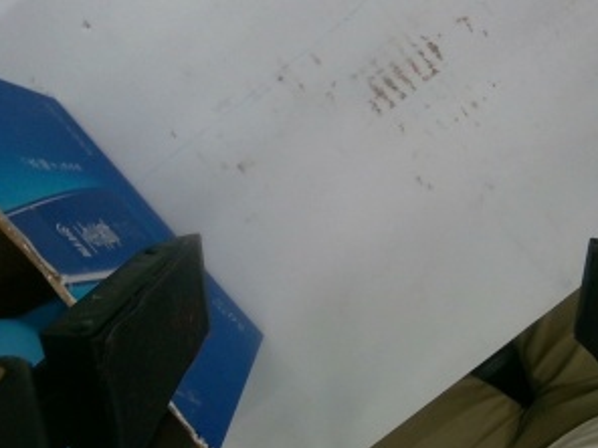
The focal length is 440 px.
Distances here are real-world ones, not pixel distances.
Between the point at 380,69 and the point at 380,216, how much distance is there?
117 millimetres

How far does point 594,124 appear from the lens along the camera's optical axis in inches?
13.40

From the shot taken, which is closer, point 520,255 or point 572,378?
point 520,255

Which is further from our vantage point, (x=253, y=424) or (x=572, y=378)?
(x=572, y=378)

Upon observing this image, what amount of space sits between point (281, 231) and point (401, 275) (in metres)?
0.104

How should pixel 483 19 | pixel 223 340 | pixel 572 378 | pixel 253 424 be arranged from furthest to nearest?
pixel 572 378, pixel 253 424, pixel 483 19, pixel 223 340

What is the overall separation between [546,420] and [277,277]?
1.244 feet

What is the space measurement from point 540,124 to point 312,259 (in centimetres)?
21.9

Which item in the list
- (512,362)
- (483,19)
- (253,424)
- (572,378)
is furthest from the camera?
(512,362)

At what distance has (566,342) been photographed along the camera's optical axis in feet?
1.655

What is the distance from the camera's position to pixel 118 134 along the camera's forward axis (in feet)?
1.149

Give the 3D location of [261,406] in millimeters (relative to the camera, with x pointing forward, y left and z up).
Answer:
(363, 30, -150)

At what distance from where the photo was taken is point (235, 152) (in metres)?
0.348

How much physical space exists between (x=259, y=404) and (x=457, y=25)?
1.136 ft

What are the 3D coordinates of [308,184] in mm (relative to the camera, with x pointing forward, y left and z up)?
(349, -8, 31)

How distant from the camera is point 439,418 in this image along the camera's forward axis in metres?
0.486

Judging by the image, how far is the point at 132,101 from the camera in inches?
13.70

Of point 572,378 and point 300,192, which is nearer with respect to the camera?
point 300,192

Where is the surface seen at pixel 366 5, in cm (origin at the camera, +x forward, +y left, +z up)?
(33.7, -5.3, 17.1)

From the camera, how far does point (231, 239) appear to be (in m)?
0.354

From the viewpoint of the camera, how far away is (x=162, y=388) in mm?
82

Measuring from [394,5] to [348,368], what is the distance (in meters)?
0.294

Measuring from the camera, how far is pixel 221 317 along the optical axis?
1.025ft
